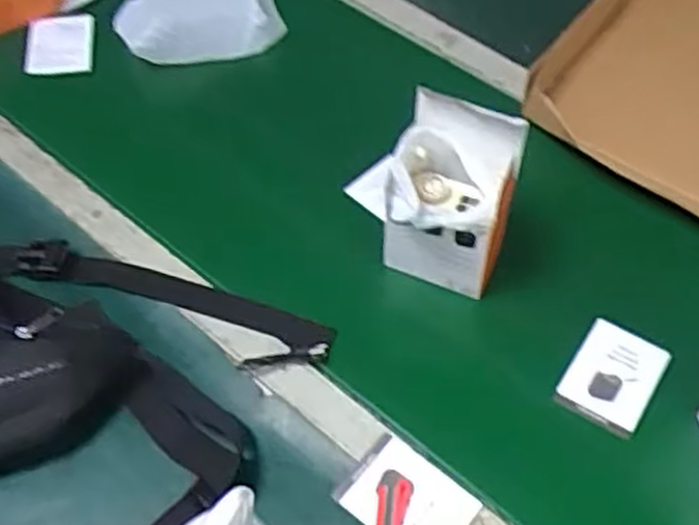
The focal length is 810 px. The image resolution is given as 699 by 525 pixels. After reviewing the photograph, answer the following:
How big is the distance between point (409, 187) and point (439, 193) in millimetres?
57

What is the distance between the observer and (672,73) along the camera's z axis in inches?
36.51

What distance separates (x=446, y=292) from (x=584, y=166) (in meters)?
0.192

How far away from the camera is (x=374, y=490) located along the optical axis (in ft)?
2.133

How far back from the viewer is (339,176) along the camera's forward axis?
87.0 centimetres

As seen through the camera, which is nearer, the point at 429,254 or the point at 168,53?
the point at 429,254

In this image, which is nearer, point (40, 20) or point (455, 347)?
point (455, 347)

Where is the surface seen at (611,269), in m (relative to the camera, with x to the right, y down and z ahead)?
(0.249, 0.006, 0.759)

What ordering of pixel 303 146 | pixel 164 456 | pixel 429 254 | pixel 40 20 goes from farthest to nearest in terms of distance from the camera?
pixel 40 20
pixel 303 146
pixel 429 254
pixel 164 456

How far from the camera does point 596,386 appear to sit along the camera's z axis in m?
0.709

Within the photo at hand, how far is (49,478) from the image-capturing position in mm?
665

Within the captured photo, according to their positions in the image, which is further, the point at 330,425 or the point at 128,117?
the point at 128,117

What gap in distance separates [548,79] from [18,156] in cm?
58.4

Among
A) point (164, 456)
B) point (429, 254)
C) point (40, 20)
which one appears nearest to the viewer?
point (164, 456)

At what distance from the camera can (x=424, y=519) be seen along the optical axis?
0.633 m

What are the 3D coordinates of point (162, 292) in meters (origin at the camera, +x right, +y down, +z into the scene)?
(-0.177, 0.028, 0.778)

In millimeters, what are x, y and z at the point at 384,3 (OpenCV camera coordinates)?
(44, -325, 1031)

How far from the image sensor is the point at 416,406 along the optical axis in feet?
2.516

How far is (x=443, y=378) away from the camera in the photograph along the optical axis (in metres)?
0.759

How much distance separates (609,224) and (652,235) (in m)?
0.042

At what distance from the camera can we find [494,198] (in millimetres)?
674

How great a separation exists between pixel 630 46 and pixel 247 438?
0.643 metres

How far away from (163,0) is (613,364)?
643mm
